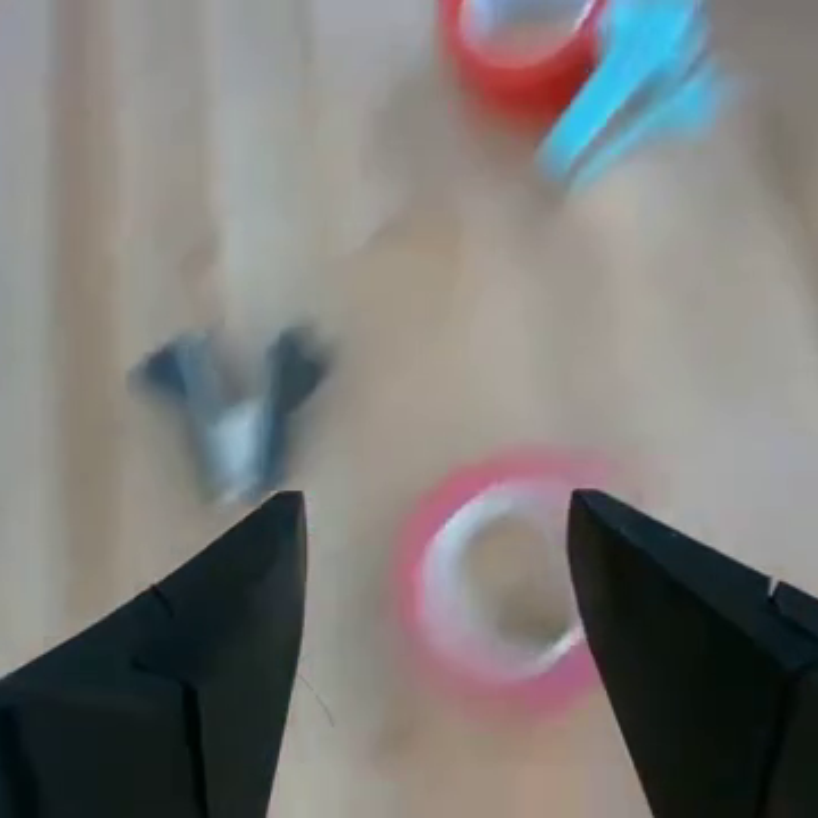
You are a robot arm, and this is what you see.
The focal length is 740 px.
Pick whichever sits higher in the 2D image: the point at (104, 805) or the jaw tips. The jaw tips.
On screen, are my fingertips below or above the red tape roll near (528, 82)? Below.
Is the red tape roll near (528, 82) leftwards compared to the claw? No.
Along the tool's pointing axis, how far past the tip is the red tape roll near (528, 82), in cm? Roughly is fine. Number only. 15
